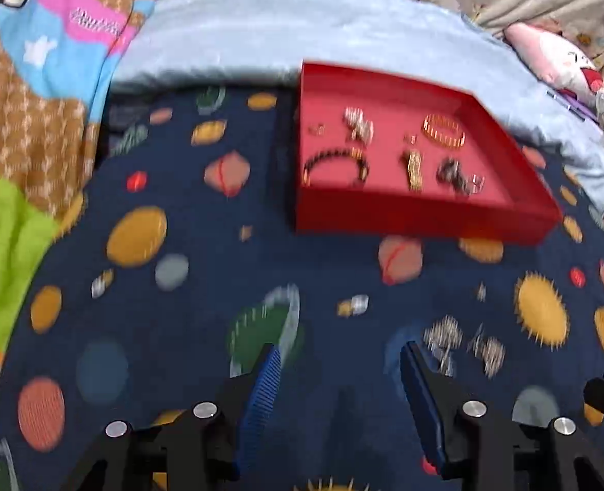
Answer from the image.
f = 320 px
Which has the larger distance to the camera, the spot at (179, 264) or the spot at (151, 447)?

The spot at (179, 264).

Please report the distance between the lens and the spot at (424, 120).

373 millimeters.

dist the spot at (484, 258) to the spot at (563, 330)?

101 millimeters.

Does the camera see the spot at (484, 258) at a greater distance than the spot at (287, 88)? Answer yes or no.

No.

i need the depth for the spot at (563, 330)

197 millimeters.

